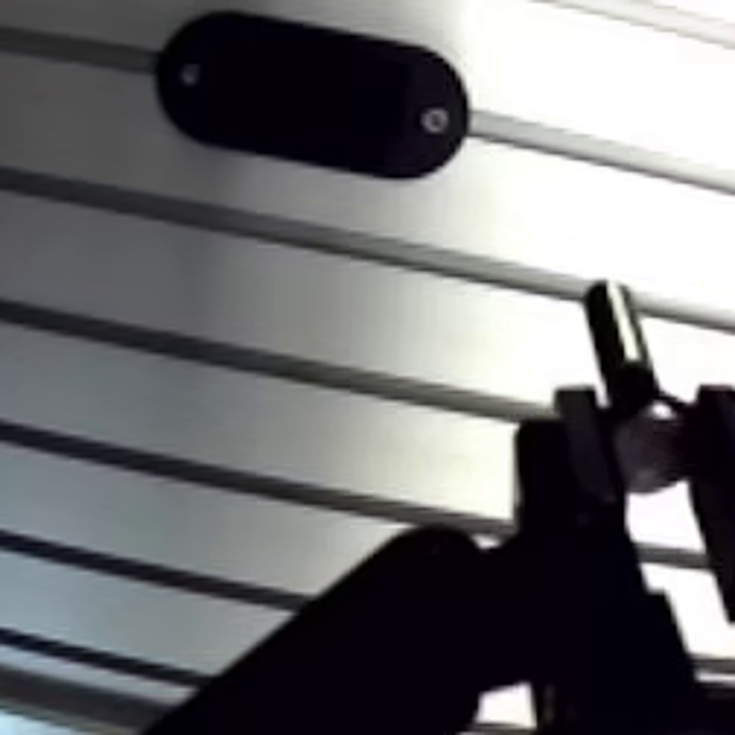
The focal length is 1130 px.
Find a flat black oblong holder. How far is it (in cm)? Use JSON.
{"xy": [310, 91], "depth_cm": 35.9}
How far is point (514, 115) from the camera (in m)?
0.372
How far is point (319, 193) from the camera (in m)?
0.380
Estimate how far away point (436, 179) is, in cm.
37.9
